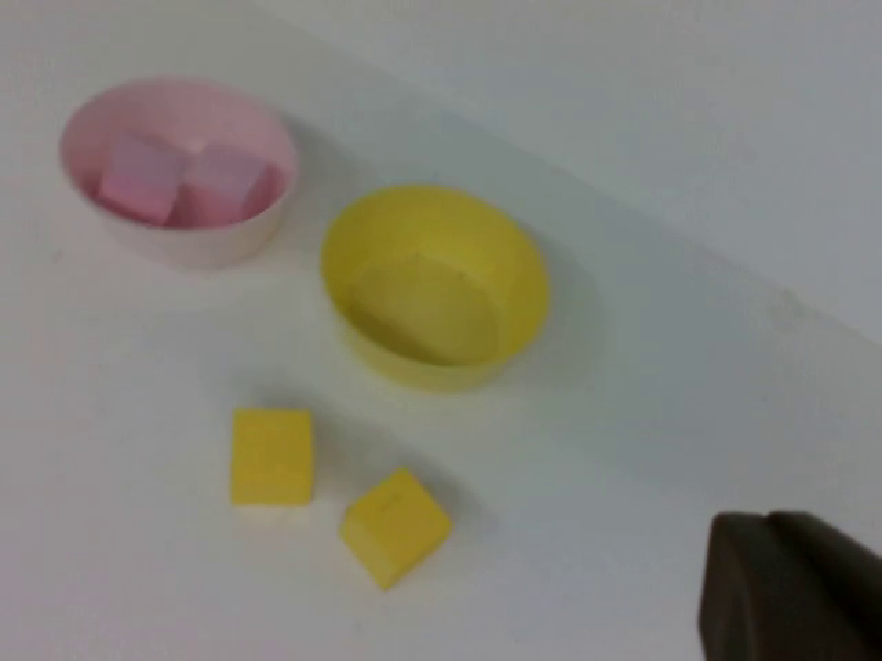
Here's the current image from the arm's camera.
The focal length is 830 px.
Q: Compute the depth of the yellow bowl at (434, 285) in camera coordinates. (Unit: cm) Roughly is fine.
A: I'd say 51cm.
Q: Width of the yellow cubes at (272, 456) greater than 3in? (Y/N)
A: N
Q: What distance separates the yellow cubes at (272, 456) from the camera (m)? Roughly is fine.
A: Estimated at 0.39m.
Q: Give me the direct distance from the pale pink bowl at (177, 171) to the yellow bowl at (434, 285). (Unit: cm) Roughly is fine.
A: Just about 17cm.
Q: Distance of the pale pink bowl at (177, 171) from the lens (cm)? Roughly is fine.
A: Close to 50cm.
